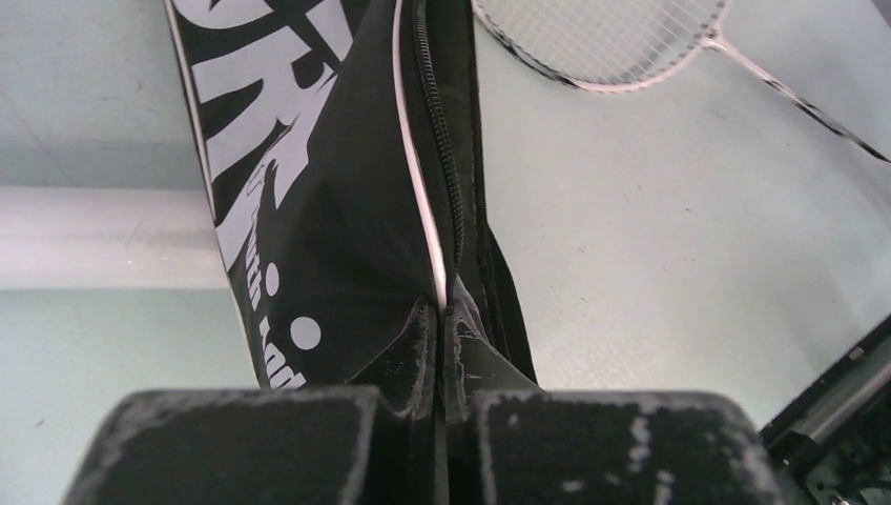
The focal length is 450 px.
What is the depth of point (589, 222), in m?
0.370
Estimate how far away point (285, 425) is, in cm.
3.3
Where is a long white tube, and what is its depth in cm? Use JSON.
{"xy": [84, 237], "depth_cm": 27.8}
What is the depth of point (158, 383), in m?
0.318
